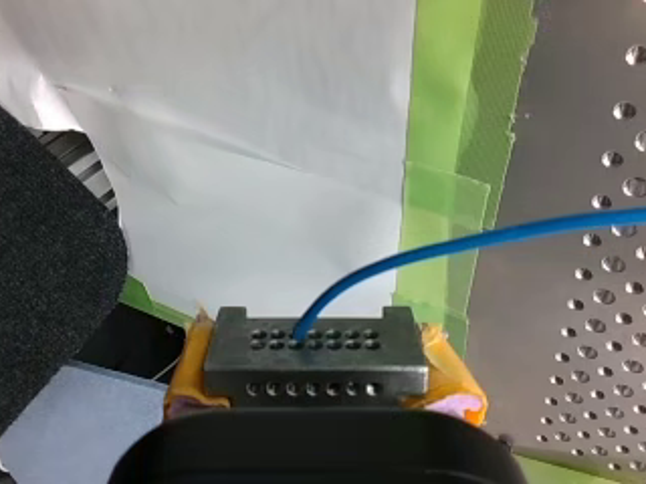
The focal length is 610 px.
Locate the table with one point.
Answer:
(638, 303)

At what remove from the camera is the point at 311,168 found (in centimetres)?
31.3

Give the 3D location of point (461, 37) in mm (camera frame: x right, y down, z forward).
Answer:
(50, -74, 224)

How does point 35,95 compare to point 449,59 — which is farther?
point 35,95

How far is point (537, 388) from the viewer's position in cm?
33.5

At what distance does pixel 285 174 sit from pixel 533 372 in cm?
17.0

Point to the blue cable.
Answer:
(499,236)

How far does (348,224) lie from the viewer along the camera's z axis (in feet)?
1.064

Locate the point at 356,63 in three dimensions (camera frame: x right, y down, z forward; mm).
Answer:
(14, -75, 257)

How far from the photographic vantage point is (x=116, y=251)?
48.4 centimetres

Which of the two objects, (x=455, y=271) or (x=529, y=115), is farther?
(x=455, y=271)

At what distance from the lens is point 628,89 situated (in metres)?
0.207

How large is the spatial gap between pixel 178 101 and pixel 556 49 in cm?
21.3

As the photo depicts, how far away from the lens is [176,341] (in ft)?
2.955

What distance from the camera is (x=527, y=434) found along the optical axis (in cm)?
36.9

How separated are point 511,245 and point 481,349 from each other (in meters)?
0.084

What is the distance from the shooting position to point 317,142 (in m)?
0.299

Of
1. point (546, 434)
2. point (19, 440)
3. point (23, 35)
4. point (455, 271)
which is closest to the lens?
point (455, 271)

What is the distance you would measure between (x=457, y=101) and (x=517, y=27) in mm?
38
